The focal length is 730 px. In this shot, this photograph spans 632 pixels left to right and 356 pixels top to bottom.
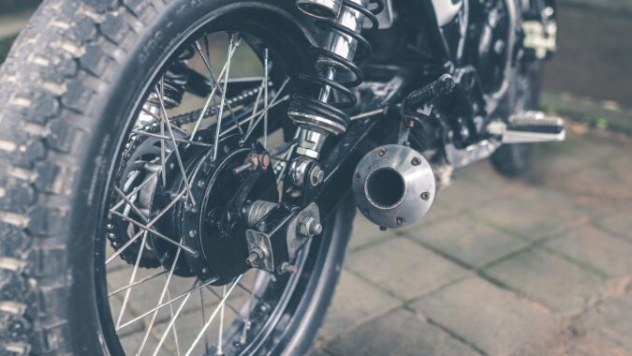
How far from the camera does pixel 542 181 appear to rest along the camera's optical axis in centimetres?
360

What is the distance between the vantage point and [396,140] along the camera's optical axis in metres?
2.01

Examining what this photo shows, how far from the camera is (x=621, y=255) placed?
113 inches

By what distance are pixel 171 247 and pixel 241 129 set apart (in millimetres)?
334

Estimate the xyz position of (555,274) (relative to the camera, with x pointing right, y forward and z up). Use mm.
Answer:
(885, 2695, -354)

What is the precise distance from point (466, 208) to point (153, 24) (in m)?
2.24

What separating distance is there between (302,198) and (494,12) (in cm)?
107

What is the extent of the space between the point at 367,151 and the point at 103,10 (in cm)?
86

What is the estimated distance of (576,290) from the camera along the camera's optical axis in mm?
2582

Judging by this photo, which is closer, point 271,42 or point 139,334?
point 271,42

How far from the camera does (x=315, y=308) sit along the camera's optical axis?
6.63ft

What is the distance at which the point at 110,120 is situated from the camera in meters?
1.22

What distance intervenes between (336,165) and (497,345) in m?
0.87

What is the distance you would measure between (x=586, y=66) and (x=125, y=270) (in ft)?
11.3

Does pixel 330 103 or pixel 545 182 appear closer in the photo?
pixel 330 103

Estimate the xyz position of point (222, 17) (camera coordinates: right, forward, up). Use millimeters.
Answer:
(-187, 1461, 321)

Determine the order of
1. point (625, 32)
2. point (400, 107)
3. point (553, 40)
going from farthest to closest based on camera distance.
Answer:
point (625, 32) → point (553, 40) → point (400, 107)

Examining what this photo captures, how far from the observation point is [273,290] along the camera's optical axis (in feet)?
6.64

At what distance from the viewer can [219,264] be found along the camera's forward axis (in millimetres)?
1652

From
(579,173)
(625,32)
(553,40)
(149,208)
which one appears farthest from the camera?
(625,32)

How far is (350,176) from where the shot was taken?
1.87 metres

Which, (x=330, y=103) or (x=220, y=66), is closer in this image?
(x=330, y=103)

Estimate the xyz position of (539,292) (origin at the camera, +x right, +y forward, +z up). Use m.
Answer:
(0.79, 2.56, -0.40)
